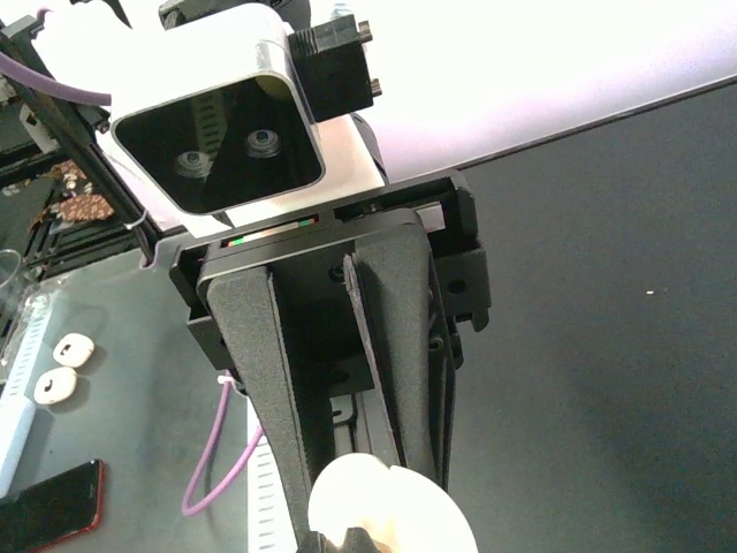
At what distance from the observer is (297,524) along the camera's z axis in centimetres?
13.1

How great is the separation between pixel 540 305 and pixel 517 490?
0.195 meters

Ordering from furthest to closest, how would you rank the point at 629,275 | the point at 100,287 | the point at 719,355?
1. the point at 100,287
2. the point at 629,275
3. the point at 719,355

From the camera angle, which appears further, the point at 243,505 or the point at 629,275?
the point at 629,275

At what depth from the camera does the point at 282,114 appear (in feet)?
0.358

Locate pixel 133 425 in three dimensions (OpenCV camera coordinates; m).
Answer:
(-0.279, 0.177, 0.564)

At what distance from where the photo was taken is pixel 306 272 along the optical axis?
0.149m

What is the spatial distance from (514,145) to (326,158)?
2.326 ft

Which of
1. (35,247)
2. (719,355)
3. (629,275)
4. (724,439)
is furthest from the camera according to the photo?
(35,247)

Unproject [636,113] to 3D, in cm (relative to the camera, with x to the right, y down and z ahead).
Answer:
(36.7, -22.5, 71.9)

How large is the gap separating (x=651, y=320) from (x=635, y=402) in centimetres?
9.1

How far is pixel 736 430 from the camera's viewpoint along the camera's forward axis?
428 mm

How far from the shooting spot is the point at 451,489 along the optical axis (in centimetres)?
44.6

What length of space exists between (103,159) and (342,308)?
25.52 inches

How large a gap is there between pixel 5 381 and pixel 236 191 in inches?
29.52

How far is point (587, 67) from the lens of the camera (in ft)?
2.375

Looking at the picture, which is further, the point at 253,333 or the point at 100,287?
the point at 100,287

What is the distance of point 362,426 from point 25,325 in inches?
23.01

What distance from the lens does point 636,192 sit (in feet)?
2.015

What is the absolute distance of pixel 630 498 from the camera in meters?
0.412

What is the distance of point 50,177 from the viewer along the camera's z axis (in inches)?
41.69

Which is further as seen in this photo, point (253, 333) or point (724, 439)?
point (724, 439)

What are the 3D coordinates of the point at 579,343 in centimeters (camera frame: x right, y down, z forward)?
(20.5, 6.6, 50.7)
